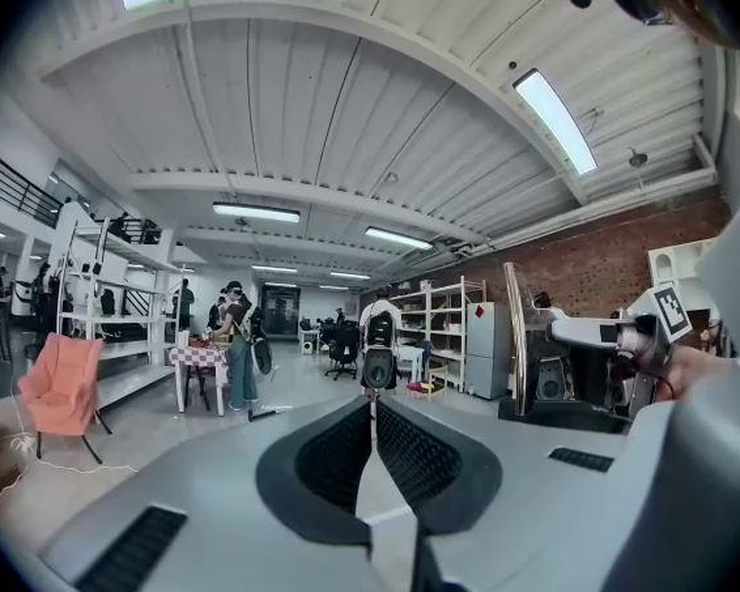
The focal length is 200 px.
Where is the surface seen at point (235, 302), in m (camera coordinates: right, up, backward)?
(-1.619, -0.077, -2.134)

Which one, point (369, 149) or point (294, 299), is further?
point (294, 299)

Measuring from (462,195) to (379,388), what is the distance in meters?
2.623

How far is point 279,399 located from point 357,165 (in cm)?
314.9

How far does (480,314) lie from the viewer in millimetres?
2788

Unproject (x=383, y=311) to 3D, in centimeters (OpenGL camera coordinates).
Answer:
(14.6, -16.8, -209.5)

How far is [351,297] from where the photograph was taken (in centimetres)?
586.6

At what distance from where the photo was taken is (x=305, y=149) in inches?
67.01

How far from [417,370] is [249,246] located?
4.535 metres

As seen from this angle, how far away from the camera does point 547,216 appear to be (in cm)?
242.5

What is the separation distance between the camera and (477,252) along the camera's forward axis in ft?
10.853

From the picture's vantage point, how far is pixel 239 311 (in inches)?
83.27

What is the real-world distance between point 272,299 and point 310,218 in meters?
3.217

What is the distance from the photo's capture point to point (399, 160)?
1842mm

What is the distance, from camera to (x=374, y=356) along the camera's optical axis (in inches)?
80.07

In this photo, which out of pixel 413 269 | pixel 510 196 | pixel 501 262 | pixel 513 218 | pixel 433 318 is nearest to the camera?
pixel 510 196

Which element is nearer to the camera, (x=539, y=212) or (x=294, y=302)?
(x=539, y=212)

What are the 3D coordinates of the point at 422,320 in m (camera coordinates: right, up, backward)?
(1.300, -0.613, -4.718)

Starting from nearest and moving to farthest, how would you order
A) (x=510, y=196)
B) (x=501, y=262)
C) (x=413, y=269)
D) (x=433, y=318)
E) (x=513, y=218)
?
1. (x=510, y=196)
2. (x=513, y=218)
3. (x=501, y=262)
4. (x=433, y=318)
5. (x=413, y=269)

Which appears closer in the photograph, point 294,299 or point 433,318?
point 433,318

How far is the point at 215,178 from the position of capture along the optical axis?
1820mm

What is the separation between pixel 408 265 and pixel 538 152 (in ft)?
11.869

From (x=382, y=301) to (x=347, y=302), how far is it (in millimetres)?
3708
